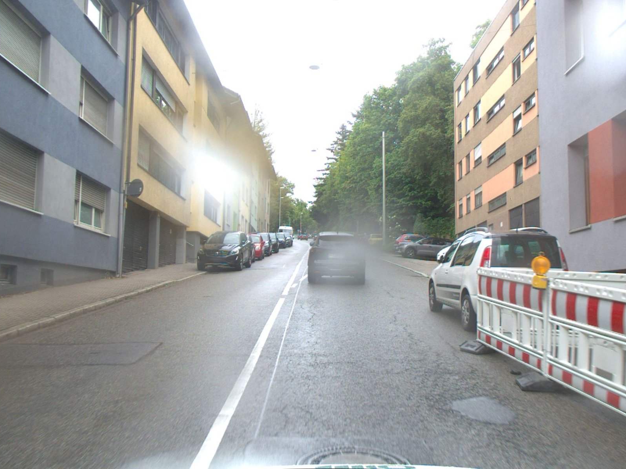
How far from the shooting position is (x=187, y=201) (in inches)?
1233

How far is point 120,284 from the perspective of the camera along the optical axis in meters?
18.2

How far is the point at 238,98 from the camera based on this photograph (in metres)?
43.8

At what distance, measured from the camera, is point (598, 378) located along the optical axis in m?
5.60

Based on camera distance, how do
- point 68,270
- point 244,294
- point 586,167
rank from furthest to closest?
point 68,270
point 244,294
point 586,167

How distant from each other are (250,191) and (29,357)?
175ft

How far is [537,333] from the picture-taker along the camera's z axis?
6.81m

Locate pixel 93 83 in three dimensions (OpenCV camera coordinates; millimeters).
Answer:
(-6506, -4259, 18910)

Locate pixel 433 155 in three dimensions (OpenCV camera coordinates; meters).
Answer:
(11.68, -7.25, 60.68)

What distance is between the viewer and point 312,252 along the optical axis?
1915cm

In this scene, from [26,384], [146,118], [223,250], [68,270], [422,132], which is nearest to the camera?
[26,384]

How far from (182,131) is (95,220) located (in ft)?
41.9

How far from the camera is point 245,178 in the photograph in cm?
5717

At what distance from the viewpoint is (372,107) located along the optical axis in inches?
2927

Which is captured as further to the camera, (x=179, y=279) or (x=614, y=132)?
(x=179, y=279)

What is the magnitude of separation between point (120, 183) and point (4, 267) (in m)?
7.75

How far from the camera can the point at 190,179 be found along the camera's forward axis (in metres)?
31.7

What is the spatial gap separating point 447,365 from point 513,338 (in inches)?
33.4

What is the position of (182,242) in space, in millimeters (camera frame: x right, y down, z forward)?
(-6428, 374, 31455)

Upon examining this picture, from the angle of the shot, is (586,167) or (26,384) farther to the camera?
(586,167)

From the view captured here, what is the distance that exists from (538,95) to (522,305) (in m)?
9.56

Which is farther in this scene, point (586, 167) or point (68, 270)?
point (68, 270)

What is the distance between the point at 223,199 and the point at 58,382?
36.4m
